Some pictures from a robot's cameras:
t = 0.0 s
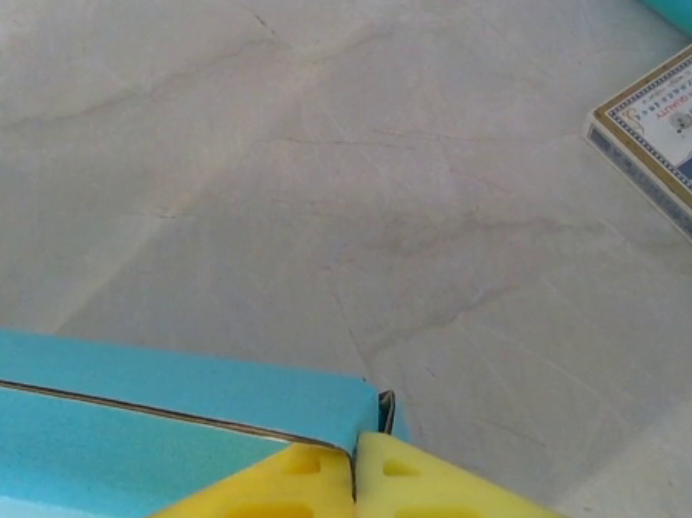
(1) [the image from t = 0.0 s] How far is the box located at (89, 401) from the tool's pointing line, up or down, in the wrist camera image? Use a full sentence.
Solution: The vertical component of the box located at (89, 401)'s offset from the gripper axis, in the wrist image, is 0.5 cm up.
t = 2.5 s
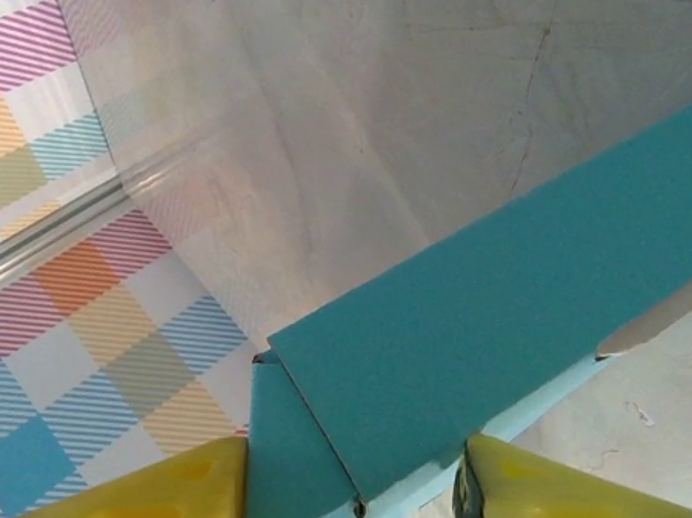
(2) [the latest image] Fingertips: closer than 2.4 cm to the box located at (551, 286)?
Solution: nope
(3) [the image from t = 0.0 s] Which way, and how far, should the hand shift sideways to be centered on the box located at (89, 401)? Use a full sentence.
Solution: To line the gripper up with the box located at (89, 401), it needs to move 4.3 cm left.
